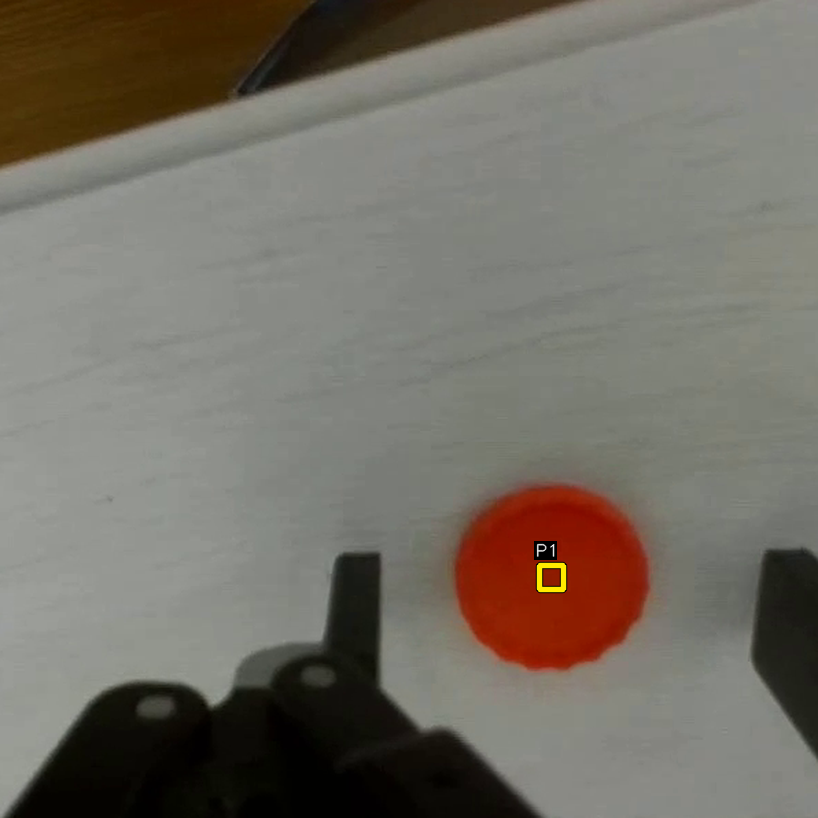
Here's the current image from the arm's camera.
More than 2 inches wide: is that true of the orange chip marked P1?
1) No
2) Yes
1)

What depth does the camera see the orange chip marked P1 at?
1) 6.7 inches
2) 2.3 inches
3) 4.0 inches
1)

